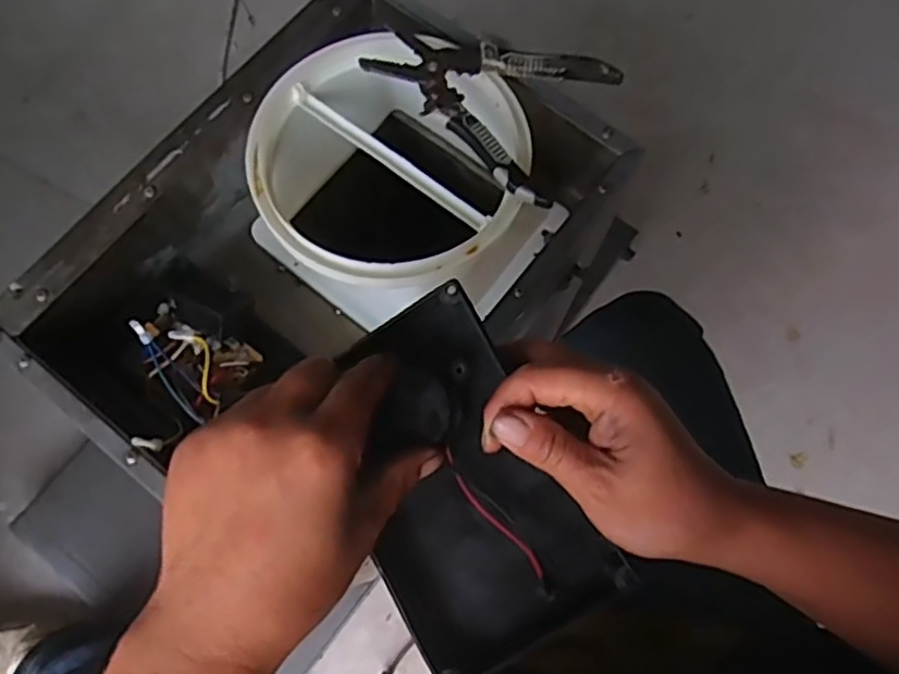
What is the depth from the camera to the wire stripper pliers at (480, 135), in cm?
49.0
